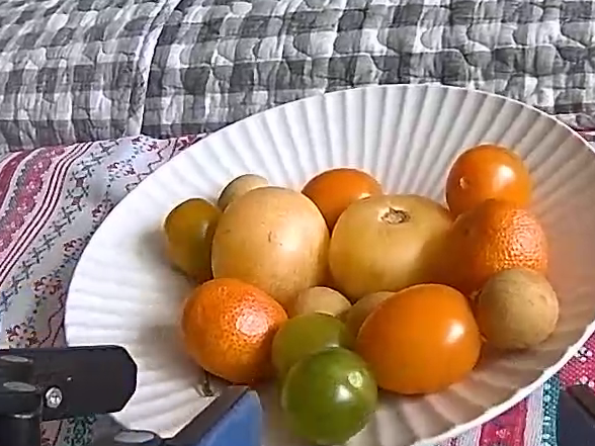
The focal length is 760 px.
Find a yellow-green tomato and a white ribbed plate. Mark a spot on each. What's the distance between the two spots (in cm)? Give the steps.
Yellow-green tomato: at (189, 235), depth ≈ 28.9 cm
White ribbed plate: at (415, 106), depth ≈ 34.7 cm
Difference across the image ≈ 10.7 cm
Depth difference = 34.7 − 28.9 = 5.8 cm
Distance = √(difference across the image² + depth difference²) = √(10.7² + 5.8²) = 12.2 cm
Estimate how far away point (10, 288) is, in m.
0.336
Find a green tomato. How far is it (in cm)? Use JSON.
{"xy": [329, 396], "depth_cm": 20.2}
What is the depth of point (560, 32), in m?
0.369
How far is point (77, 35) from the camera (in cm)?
44.9
